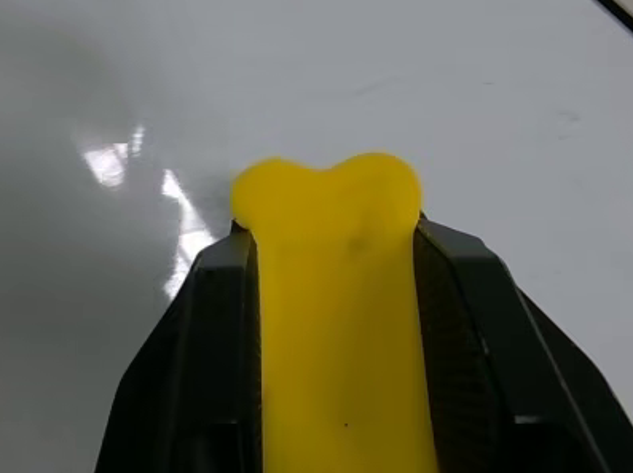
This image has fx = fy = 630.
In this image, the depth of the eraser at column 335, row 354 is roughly 9.0 cm.
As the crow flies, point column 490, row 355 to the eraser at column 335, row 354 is 2.8 cm.
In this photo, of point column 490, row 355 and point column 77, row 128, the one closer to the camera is point column 490, row 355.
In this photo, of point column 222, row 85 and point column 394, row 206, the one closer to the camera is point column 394, row 206.
